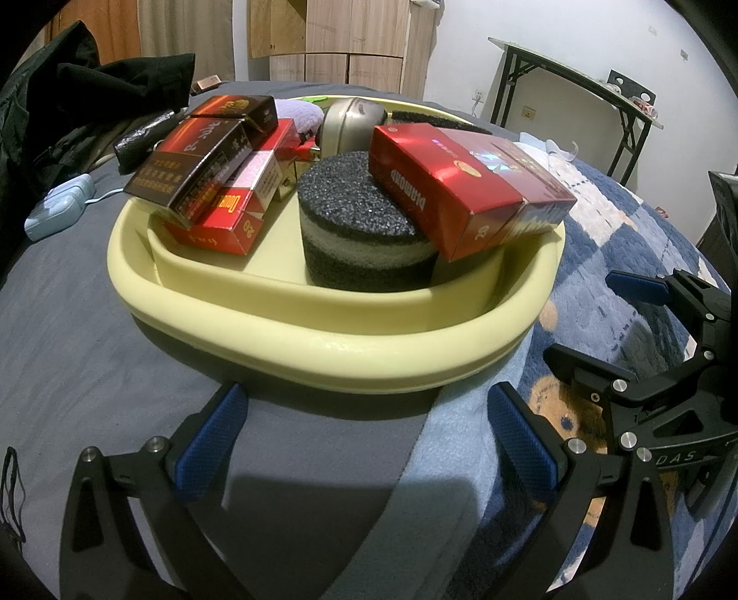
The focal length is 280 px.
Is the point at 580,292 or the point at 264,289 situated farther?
the point at 580,292

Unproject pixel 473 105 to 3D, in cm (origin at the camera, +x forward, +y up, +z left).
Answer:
(141.9, 129.9, -71.1)

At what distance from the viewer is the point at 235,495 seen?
0.08 m

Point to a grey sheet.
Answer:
[69, 369]

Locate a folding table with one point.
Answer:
(576, 79)

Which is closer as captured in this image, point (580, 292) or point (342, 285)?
point (342, 285)

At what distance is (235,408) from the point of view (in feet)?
0.32

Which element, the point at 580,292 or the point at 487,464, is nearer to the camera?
the point at 487,464

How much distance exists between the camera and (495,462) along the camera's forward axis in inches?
3.59

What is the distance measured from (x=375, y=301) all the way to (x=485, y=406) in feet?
0.21

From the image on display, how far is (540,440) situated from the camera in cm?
6.9

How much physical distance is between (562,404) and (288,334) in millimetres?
125

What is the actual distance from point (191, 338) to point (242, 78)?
8.076 ft

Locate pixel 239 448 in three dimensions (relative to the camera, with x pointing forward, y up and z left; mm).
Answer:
(95, -56, 49)

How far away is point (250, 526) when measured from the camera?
0.251ft

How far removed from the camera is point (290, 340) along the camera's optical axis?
0.08 metres

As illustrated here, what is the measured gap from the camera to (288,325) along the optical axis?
0.09 metres

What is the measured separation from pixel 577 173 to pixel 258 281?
1.104 ft

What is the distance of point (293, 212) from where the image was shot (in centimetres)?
16.6
